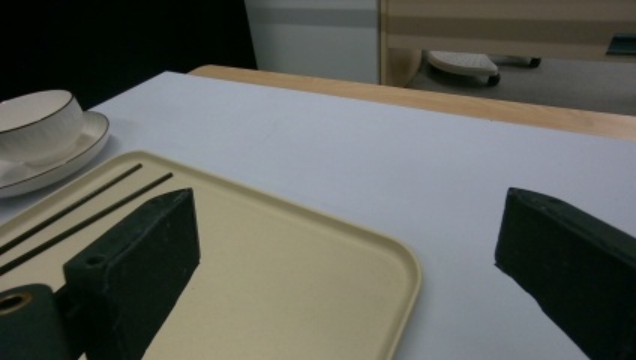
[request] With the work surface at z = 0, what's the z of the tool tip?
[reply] The tips are 5.2 in up.
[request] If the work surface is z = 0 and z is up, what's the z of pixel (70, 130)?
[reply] It's 1.7 in up.
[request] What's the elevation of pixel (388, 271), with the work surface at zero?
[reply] Its height is 0.0 in.
